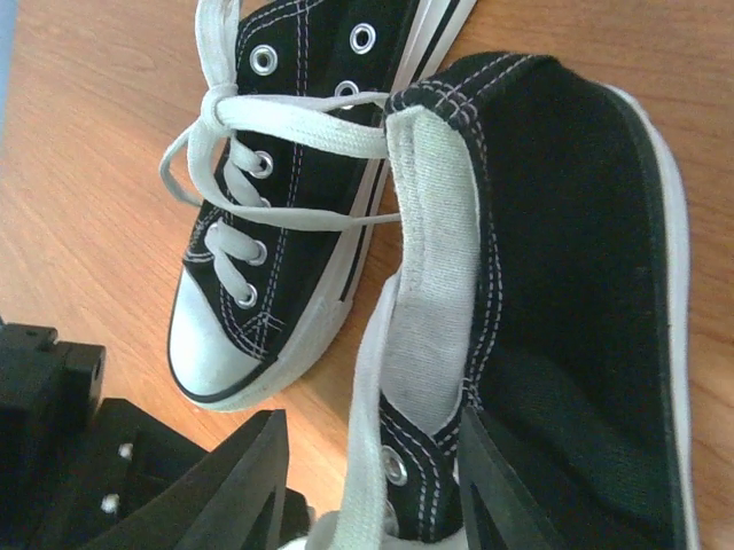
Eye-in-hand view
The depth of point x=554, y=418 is 10.8cm.
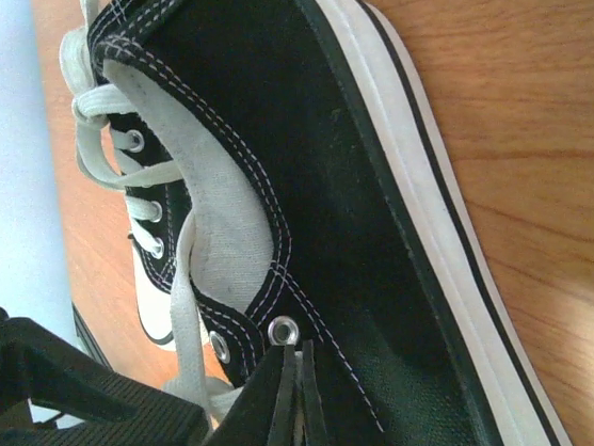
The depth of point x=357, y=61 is 10.2cm.
